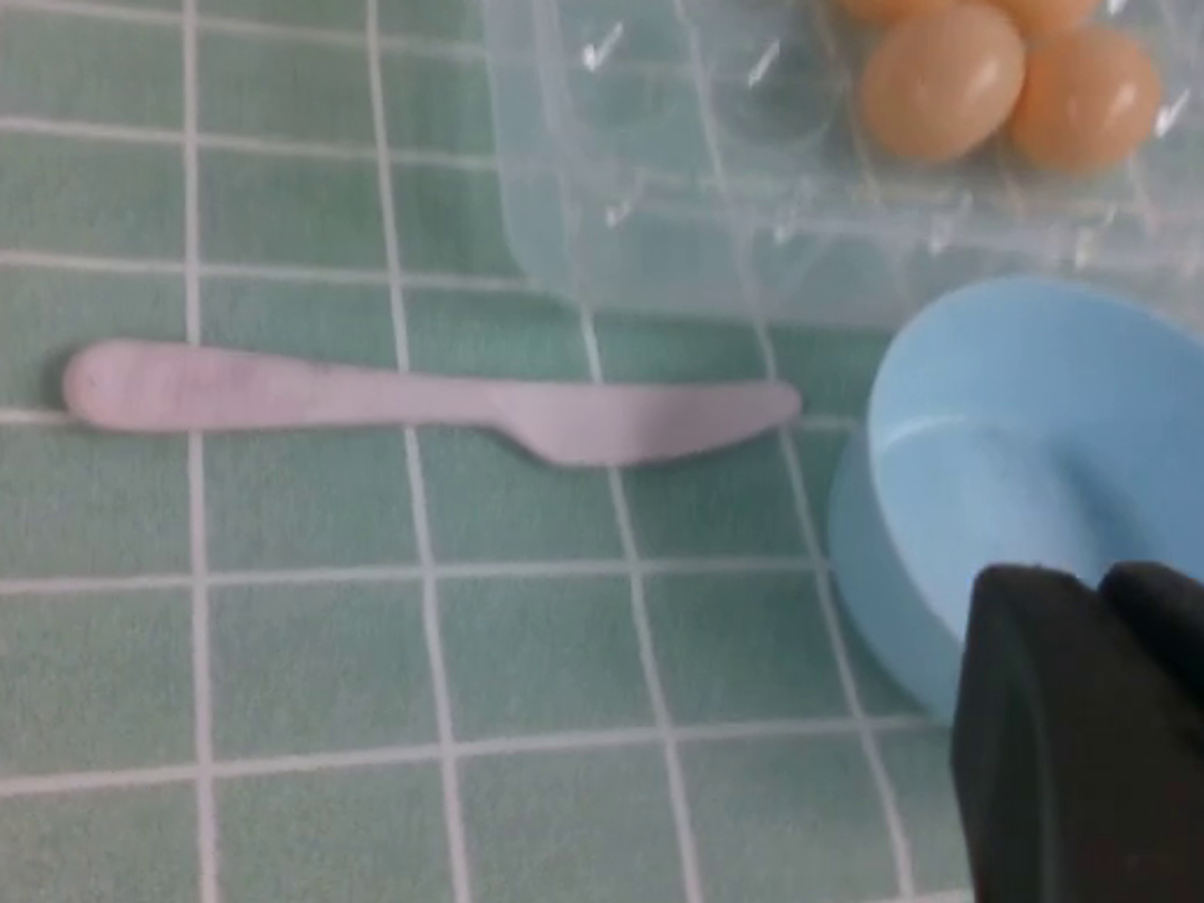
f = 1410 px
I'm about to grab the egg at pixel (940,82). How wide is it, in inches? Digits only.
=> 1.9
